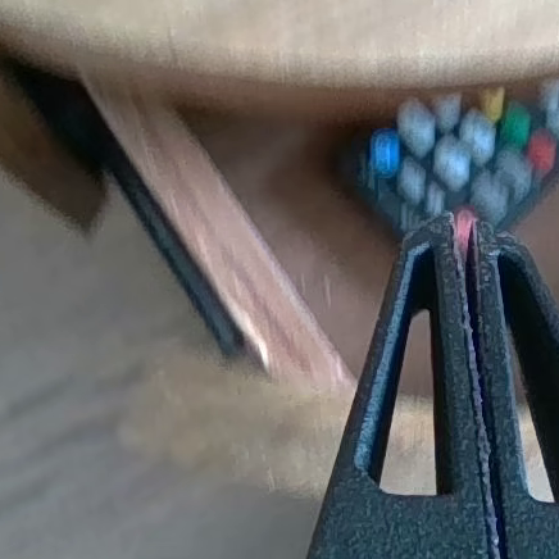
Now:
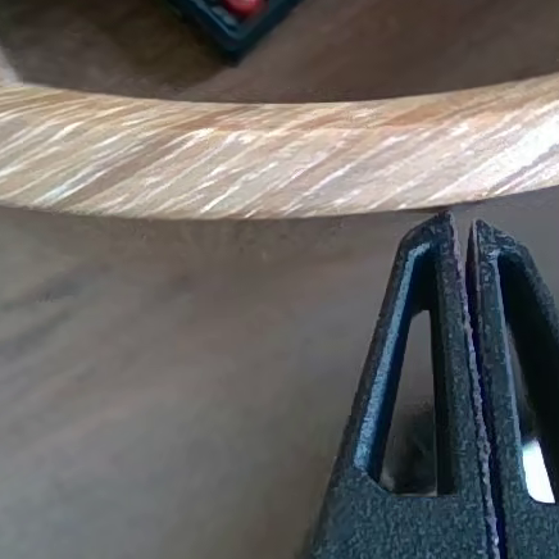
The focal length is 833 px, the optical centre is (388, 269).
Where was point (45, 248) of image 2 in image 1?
[137, 333]
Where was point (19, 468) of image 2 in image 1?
[107, 545]
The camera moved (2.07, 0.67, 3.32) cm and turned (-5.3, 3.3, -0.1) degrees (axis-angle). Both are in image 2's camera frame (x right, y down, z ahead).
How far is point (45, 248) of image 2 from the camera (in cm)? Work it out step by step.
Match in image 1: (137, 333)
Lens distortion: small
Corrected for the turn = (137, 333) rotated by (5.3, -3.3, 0.1) degrees = (84, 256)
Disparity in x = 84 - 45 = 39 px
Pixels from centre = 84 - 388 = -304 px
Depth = (focal length * move right - pixels from centre * move ahead) / disparity = (833 * 2.07 - (-304) * 3.32) / 39 = (1724.31 - (-1009.28)) / 39 = 2733.59 / 39 = 70.1 cm
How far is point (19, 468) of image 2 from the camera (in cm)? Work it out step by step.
Match in image 1: (107, 545)
Lens distortion: small
Corrected for the turn = (107, 545) rotated by (5.3, -3.3, 0.1) degrees = (60, 466)
Disparity in x = 60 - 19 = 41 px
Pixels from centre = 60 - 388 = -328 px
Depth = (focal length * move right - pixels from centre * move ahead) / disparity = (833 * 2.07 - (-328) * 3.32) / 41 = (1724.31 - (-1088.96)) / 41 = 2813.27 / 41 = 68.6 cm
